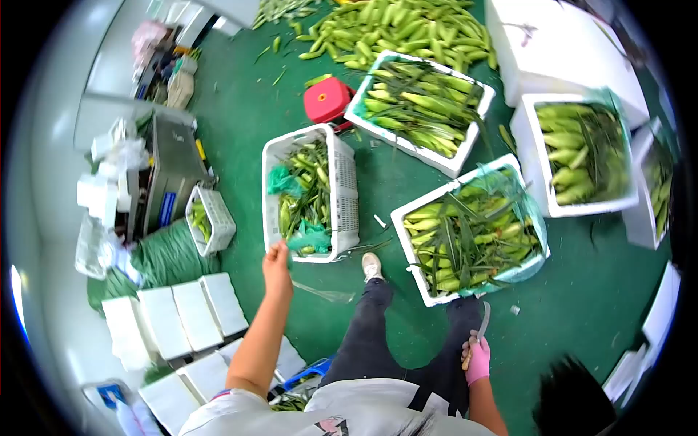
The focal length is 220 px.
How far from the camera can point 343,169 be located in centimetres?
116.2

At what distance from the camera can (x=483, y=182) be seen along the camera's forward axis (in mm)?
736

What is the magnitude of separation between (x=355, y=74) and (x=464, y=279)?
145.2 centimetres

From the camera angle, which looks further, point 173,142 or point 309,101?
point 173,142

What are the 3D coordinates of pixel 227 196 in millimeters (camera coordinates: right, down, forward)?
(-1190, -176, 2025)

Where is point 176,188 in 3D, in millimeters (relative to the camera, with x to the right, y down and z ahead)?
(-1727, -266, 1784)

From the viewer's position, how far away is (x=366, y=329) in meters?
0.629

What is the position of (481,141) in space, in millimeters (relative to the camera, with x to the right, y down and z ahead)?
(737, -395, 1005)

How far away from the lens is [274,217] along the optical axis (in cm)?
129.5

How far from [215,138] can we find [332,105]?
183.1 centimetres

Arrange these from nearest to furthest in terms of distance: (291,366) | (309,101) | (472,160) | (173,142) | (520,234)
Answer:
(520,234), (472,160), (309,101), (291,366), (173,142)

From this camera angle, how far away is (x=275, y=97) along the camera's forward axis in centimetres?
172.9

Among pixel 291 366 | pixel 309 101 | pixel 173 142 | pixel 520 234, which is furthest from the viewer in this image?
pixel 173 142

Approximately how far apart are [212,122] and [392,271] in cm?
266.9

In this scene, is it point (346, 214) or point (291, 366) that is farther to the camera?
point (291, 366)

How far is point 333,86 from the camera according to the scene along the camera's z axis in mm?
1153

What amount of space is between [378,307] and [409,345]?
2.234ft

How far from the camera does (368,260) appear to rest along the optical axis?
1.265m

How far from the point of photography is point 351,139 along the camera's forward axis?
1.379 m

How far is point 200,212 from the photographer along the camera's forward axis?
1.899 m

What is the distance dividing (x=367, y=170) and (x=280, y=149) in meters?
0.537

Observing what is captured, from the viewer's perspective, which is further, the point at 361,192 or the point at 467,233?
the point at 361,192

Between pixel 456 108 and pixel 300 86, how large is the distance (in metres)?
1.309
